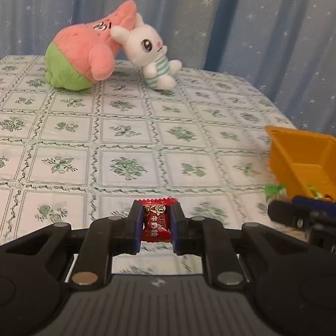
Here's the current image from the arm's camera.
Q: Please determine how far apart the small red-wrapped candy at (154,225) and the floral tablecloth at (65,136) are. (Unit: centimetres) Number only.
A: 29
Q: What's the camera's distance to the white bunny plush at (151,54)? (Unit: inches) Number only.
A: 19
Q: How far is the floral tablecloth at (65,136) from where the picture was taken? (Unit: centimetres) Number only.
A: 36
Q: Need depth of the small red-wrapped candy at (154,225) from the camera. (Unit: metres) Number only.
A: 0.13
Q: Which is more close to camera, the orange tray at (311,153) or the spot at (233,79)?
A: orange tray at (311,153)
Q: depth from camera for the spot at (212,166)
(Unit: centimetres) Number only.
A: 39
